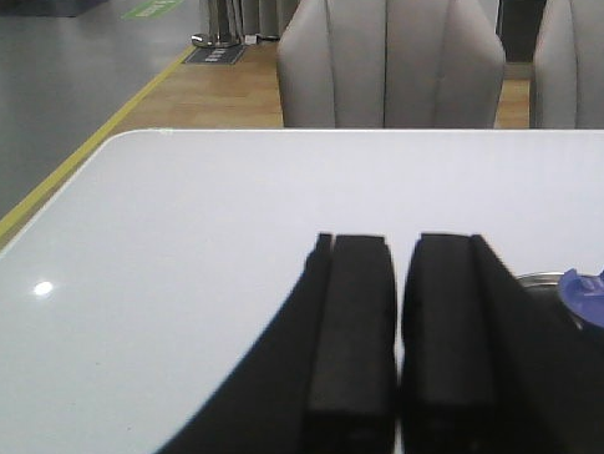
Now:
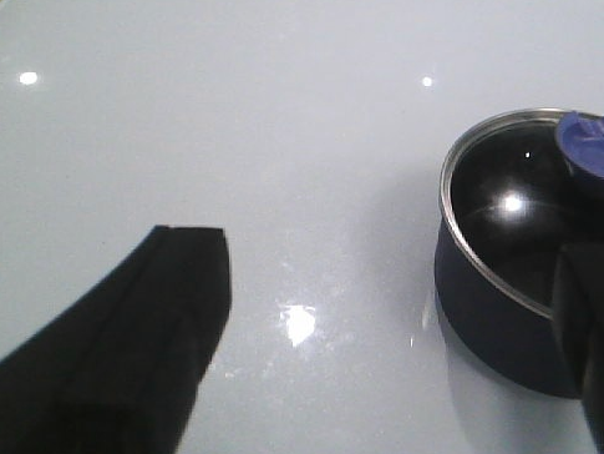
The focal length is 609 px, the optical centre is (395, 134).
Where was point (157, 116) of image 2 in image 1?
[185, 300]
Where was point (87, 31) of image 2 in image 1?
[124, 225]
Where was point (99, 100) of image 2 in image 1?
[131, 288]
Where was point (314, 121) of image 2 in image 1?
hidden
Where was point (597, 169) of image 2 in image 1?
[599, 320]
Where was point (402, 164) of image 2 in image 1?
hidden
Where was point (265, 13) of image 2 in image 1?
[287, 200]
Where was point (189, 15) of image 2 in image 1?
[218, 206]
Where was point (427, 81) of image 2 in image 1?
hidden
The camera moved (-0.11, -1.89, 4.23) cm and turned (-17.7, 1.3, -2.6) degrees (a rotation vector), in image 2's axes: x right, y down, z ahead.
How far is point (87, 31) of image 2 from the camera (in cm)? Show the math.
Same point in image 1: (124, 225)
Lens distortion: small
Without the rotation = (124, 225) rotated by (17.7, -1.3, 2.6) degrees = (106, 22)
Parallax in x = 106 − 87 = 19 px
Pixels from centre = 106 − 395 = -289 px
Depth = (focal length × move right − pixels from centre × move ahead) / parallax = (609 × (-0.11) − (-289) × 4.23) / 19 = (-66.99 − (-1222.47)) / 19 = 1155.48 / 19 = 60.8 cm
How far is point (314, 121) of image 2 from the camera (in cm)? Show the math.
Same point in image 1: hidden, so can't triangulate
Depth by eye ≈ 53.3 cm
